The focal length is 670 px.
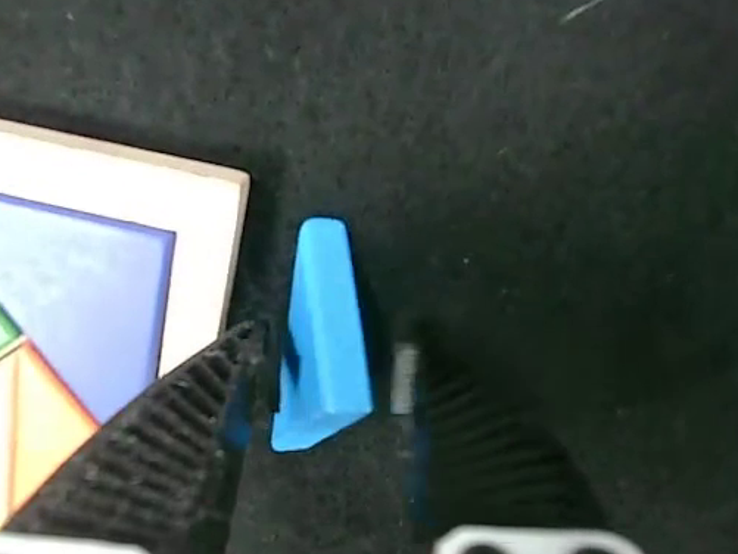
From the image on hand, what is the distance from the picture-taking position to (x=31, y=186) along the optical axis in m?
0.112

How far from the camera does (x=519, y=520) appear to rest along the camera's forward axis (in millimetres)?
86

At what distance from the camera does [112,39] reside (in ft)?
0.352

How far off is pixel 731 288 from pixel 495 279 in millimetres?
41

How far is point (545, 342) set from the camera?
0.127 metres

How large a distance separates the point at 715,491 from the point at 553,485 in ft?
0.218

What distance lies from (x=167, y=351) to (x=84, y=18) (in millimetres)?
60

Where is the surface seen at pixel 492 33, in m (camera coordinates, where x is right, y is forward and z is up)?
(0.020, 0.107, 0.039)

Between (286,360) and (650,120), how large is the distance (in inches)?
2.98

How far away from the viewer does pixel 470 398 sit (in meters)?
0.108

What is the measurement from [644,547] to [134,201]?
12.3 cm

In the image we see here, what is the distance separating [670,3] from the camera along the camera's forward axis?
10.6 cm

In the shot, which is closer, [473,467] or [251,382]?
[473,467]

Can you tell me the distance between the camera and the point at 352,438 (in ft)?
0.443

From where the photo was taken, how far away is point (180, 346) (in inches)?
4.85

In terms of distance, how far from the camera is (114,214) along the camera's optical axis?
11.4 cm

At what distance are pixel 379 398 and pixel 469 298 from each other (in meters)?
0.027

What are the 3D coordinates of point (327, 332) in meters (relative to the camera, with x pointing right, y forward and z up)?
(-0.007, 0.115, -0.010)

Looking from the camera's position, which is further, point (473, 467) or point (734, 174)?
point (734, 174)

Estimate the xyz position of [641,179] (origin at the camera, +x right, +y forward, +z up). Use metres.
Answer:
(0.046, 0.116, 0.017)
